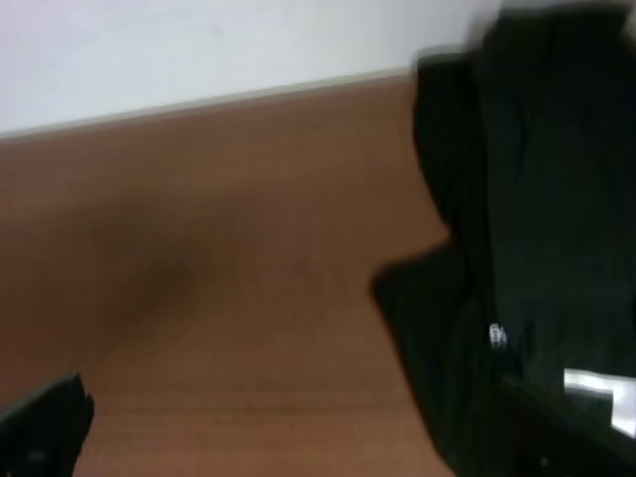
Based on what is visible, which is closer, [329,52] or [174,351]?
[174,351]

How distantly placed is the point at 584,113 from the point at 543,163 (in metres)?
0.07

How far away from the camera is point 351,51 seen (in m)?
0.54

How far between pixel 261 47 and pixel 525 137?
12.56 inches

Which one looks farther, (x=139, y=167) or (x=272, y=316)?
(x=139, y=167)

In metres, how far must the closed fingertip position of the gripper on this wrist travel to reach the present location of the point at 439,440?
0.30

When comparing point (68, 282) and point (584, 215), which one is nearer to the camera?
point (584, 215)

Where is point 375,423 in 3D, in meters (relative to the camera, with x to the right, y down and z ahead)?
(0.047, 0.153, 0.359)

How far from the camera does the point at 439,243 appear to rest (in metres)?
0.43

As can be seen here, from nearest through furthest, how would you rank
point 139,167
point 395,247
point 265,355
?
point 265,355 → point 395,247 → point 139,167

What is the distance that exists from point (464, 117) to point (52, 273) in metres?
0.49

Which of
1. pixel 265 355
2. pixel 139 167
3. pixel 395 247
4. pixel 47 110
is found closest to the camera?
pixel 265 355

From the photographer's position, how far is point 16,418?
67 mm

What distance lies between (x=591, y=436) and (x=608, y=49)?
51.9 cm

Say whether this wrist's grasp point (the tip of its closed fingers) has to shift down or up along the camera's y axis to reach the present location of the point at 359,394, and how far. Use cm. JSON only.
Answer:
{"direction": "down", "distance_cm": 9.9}

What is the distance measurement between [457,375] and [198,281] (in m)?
0.26

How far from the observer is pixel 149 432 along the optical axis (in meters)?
0.37

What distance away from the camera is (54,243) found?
482mm

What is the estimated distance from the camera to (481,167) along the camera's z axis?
1.494 feet

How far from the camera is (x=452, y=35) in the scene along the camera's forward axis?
0.54m

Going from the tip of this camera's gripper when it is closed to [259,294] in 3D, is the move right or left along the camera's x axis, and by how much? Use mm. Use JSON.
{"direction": "left", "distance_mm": 52}

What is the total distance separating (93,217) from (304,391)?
32.2 centimetres

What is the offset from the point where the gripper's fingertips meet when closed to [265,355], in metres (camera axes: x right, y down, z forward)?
(-0.042, 0.074, 0.300)

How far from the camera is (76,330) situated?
425 millimetres

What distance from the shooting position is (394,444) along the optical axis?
13.80 inches

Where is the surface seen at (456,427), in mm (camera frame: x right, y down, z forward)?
(109, 150, 349)

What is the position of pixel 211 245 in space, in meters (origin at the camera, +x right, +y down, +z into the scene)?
(-0.116, 0.008, 0.458)
